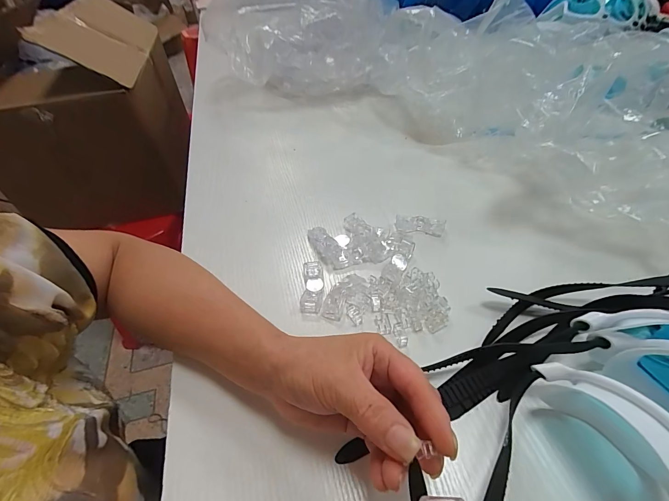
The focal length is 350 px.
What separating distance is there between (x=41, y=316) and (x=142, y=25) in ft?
3.506

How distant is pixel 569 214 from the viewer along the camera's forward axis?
38.1 cm

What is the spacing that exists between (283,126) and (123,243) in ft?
1.162

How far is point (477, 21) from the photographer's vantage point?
0.470 metres

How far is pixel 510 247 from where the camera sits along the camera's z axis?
35.5cm

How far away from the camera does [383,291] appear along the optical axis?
31.3 centimetres

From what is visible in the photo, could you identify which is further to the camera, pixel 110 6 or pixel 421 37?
pixel 110 6

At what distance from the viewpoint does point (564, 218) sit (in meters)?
0.381

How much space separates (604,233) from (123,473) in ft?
1.546

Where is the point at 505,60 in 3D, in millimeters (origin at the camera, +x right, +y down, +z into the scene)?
(198, -221, 402)

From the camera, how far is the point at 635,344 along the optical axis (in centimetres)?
23.3

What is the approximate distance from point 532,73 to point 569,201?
15.2cm

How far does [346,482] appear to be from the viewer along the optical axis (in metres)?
0.218

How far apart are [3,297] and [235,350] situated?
136 mm

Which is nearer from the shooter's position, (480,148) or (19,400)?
(19,400)

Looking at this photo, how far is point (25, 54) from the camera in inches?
33.24

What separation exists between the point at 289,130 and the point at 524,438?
50.7 cm

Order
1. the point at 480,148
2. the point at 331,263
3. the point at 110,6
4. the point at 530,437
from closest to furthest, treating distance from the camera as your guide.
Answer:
the point at 530,437
the point at 331,263
the point at 480,148
the point at 110,6

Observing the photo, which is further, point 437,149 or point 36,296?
point 437,149

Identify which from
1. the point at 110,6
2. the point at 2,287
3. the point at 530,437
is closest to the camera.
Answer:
the point at 2,287

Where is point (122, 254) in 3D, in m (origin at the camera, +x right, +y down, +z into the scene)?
(-0.176, 0.004, 0.287)

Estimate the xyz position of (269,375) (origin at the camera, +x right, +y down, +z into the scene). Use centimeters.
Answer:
(-4.0, 7.8, 21.4)

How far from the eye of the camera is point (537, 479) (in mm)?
219
